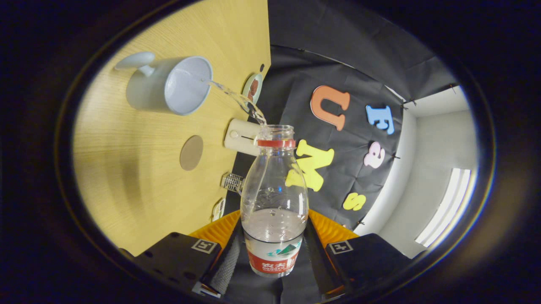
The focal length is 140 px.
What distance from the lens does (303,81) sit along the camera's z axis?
79.6 cm

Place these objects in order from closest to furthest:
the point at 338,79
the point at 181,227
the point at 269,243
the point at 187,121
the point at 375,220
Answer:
the point at 269,243
the point at 187,121
the point at 181,227
the point at 338,79
the point at 375,220

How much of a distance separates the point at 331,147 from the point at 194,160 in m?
0.860

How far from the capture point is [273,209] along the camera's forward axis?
94 mm

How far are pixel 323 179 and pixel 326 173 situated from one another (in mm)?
55

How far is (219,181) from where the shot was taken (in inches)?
22.41

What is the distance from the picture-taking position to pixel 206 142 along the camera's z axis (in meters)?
0.380

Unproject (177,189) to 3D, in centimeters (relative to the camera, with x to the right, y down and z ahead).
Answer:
(-24.2, 9.4, 27.7)

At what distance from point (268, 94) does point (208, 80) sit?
744 millimetres

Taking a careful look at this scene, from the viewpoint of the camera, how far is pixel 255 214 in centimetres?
9.7

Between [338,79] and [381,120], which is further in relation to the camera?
[381,120]

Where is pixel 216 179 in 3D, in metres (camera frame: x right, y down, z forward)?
(-0.238, 0.105, 0.532)

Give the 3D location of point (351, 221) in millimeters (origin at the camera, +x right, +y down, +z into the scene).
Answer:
(791, 762, 1109)

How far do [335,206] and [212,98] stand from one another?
1.194 m

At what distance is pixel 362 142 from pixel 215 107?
41.48 inches

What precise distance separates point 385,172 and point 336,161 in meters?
0.650

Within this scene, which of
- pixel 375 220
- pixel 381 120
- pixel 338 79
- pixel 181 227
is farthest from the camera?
pixel 375 220

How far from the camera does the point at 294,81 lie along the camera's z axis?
792mm

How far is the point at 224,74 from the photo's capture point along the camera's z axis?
0.320 meters

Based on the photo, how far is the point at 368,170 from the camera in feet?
3.288

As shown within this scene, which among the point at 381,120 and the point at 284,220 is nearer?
the point at 284,220

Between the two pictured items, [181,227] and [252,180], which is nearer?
[252,180]

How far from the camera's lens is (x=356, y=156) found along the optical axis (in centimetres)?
95.7
